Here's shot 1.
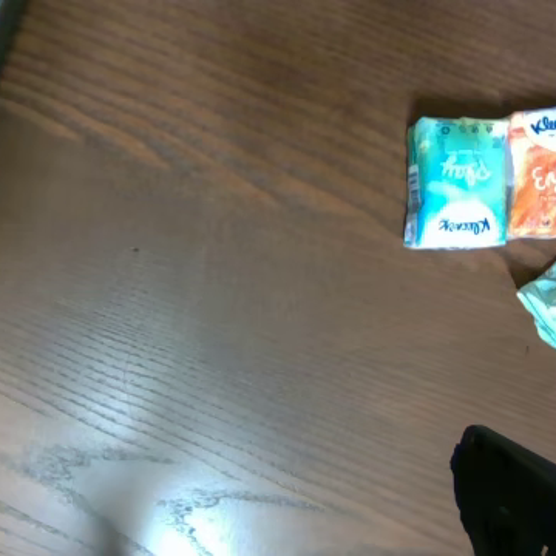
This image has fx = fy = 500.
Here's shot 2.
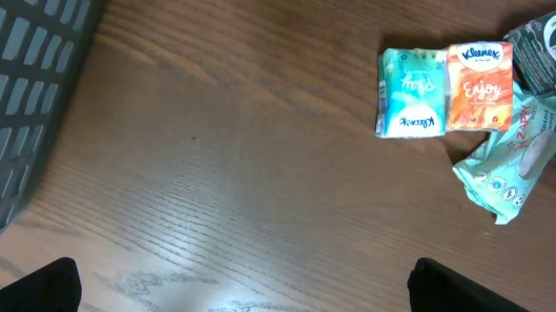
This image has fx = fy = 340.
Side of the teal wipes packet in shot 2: right.
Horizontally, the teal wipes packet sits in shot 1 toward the right.
